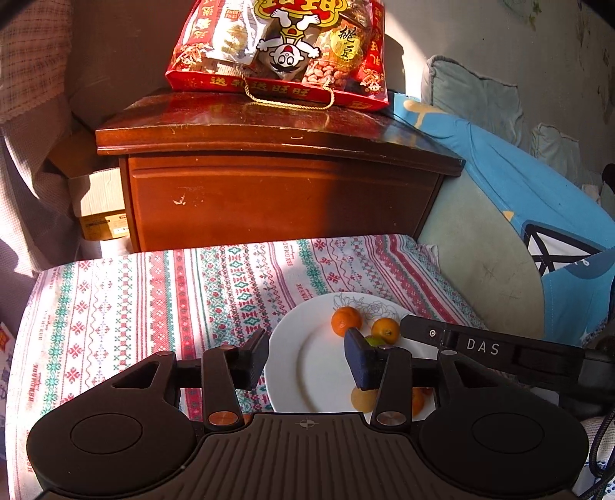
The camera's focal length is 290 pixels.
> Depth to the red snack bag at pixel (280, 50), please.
37.3 cm
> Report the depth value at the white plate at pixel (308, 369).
26.0 cm
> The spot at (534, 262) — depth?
28.2 cm
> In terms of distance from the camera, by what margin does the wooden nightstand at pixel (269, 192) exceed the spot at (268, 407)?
11.6 cm
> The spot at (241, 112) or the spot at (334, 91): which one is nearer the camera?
the spot at (241, 112)
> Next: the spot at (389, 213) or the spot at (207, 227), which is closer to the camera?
the spot at (207, 227)
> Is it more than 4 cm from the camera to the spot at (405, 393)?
yes
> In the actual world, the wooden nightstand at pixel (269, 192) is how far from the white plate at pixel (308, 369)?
21.2 cm
